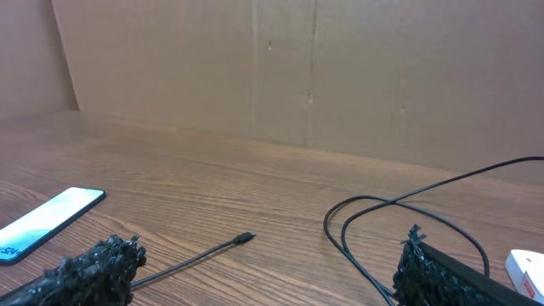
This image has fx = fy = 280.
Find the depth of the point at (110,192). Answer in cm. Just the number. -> 48
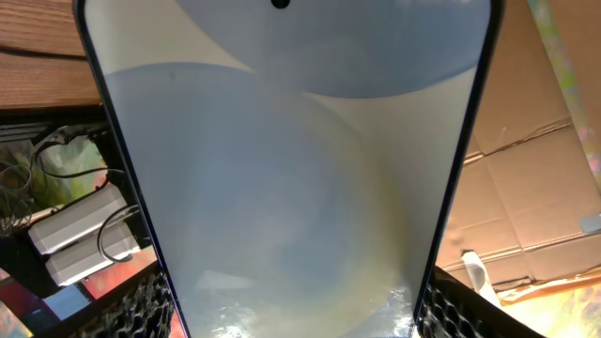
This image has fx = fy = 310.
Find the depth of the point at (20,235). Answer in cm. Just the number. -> 49
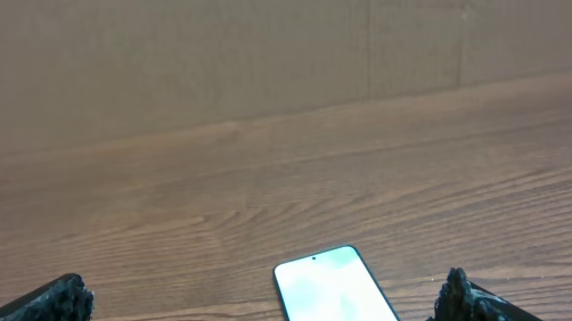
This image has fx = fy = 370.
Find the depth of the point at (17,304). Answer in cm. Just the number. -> 7
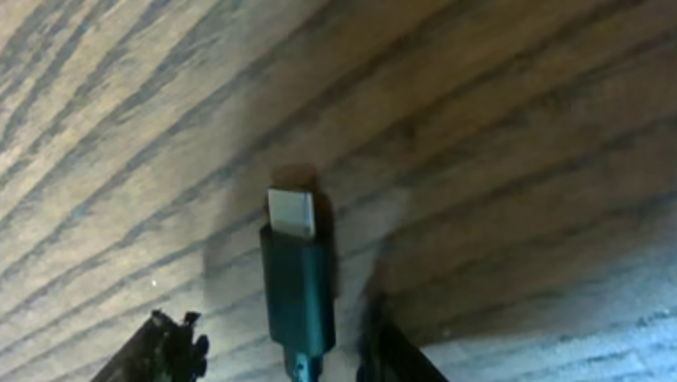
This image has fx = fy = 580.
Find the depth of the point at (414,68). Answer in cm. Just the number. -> 8
